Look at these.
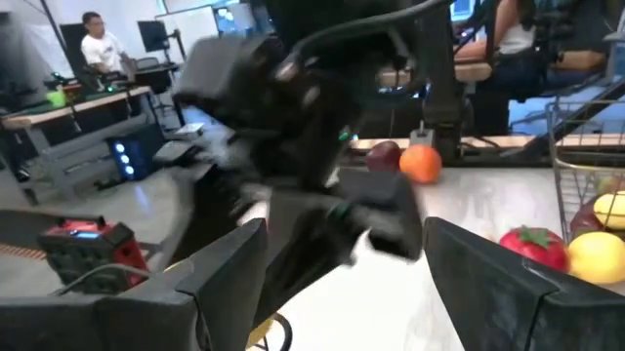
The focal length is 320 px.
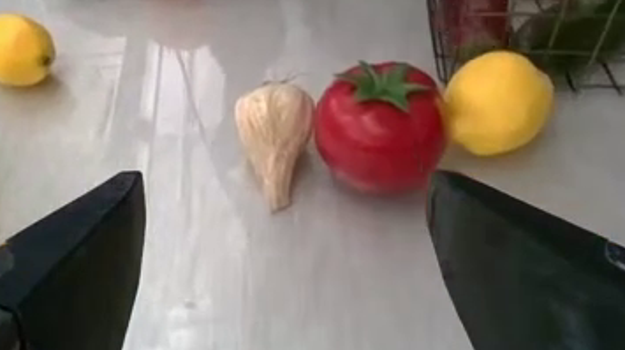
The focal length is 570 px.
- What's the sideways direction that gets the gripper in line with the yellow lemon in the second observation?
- right
